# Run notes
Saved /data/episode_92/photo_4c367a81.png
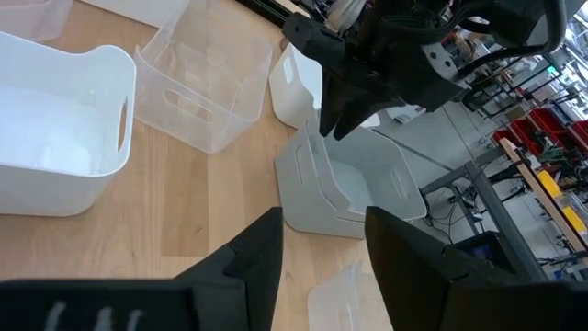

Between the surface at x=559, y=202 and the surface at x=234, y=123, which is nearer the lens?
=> surface at x=234, y=123
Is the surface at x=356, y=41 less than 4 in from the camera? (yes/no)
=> no
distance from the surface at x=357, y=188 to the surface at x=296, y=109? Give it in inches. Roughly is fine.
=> 7
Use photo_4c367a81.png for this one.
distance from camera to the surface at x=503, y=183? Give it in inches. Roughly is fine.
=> 124
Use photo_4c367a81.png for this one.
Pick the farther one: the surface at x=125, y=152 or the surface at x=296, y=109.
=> surface at x=296, y=109
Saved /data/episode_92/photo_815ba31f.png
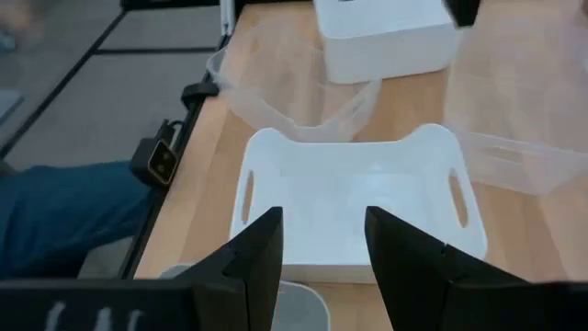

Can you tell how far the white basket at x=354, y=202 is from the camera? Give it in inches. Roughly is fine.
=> 13
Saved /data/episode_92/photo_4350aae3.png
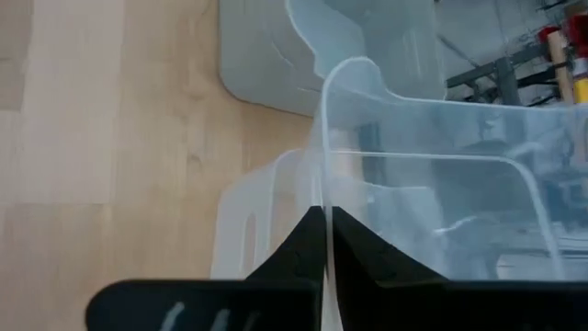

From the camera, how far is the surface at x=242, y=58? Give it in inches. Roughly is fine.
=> 8
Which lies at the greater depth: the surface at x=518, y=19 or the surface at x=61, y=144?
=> surface at x=518, y=19
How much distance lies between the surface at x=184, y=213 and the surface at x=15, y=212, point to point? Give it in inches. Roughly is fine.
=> 3
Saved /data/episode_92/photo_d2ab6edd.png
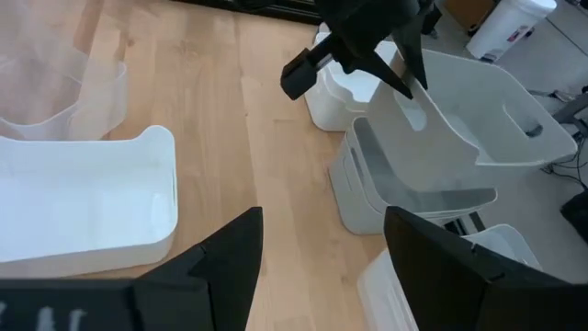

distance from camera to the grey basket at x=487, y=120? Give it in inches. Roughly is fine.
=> 16
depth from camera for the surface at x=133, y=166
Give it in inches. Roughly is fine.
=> 14
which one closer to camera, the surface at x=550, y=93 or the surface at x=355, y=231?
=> surface at x=355, y=231
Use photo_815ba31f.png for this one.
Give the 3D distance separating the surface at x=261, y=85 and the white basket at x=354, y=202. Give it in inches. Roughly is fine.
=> 9
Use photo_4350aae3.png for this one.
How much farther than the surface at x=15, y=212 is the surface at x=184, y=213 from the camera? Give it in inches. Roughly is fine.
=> 2
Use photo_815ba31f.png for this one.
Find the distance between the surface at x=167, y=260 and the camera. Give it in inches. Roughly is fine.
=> 13
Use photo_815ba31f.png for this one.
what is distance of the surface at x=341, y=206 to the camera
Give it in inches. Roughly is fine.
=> 13
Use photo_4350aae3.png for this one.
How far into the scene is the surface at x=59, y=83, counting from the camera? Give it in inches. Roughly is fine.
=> 7
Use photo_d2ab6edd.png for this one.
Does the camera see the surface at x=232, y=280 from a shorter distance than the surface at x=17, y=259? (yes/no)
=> yes
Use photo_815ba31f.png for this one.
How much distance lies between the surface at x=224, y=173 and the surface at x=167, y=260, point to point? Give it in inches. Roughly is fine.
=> 5
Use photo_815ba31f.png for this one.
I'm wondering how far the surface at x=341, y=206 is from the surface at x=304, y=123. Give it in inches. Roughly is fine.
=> 5
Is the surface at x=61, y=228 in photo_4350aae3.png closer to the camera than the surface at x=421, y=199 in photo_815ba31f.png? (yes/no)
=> yes
